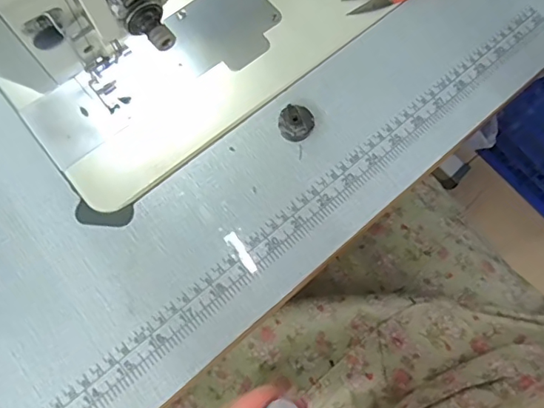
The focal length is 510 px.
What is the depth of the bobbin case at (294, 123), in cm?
39.9
